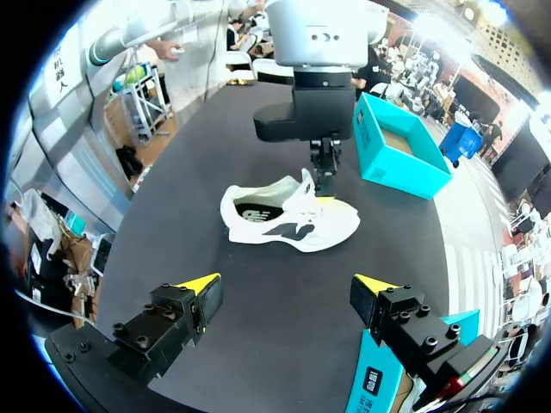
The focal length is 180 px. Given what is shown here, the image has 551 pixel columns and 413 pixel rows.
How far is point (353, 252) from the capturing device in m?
0.389

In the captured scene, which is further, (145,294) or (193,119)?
(193,119)

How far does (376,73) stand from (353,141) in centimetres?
140.9

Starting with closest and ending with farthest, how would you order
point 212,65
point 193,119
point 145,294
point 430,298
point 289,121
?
point 289,121, point 145,294, point 430,298, point 193,119, point 212,65

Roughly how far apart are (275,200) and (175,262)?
25.8 cm

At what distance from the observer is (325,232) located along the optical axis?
0.352 metres

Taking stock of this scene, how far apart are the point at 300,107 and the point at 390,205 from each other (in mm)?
435

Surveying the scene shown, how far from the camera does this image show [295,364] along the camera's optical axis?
0.847 feet

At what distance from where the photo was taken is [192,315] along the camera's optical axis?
0.222 feet

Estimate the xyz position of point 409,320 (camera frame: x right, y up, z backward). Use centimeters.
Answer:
(4.9, -4.4, -5.1)

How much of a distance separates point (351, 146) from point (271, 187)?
393mm

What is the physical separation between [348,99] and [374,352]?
1.305ft

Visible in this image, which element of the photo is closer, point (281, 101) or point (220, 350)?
point (220, 350)

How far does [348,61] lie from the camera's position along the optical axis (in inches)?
4.27

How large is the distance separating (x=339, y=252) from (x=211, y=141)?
1.617 feet

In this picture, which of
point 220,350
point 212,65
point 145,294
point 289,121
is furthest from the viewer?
point 212,65

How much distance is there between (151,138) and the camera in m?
1.524

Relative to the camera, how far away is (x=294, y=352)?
272 mm

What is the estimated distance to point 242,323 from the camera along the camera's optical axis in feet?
0.951

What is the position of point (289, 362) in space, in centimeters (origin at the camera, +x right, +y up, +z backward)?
(0.4, -29.1, -25.9)

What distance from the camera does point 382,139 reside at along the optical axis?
0.393 metres

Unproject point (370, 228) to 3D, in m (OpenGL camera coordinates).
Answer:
(0.211, -0.043, -0.426)

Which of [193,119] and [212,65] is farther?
[212,65]
